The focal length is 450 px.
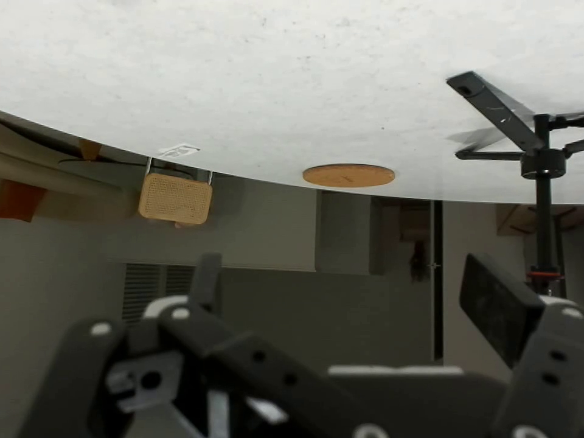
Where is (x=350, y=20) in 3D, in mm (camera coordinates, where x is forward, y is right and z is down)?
(372, 47, -163)

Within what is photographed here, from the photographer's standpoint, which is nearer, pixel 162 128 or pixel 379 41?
pixel 379 41

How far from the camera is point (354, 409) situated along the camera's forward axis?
0.249 ft

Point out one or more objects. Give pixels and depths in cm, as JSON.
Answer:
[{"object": "black tripod", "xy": [541, 161], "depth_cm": 56.9}]

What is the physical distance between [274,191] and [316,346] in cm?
231.7

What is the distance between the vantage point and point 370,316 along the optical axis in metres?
6.544

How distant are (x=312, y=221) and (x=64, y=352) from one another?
19.783 feet

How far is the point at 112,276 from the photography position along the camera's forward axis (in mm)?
5492

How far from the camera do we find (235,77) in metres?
0.487

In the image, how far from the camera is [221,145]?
0.765 meters

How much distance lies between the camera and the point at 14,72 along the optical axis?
18.76 inches

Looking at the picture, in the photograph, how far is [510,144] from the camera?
0.715 m

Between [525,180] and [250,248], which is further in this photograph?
[250,248]

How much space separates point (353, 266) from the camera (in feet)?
21.484

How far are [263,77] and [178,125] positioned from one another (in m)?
0.222

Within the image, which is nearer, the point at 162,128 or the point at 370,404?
the point at 370,404

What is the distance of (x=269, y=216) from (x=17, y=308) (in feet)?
10.567

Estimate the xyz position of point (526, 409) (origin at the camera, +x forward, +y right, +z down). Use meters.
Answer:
(0.078, 0.039, 0.032)
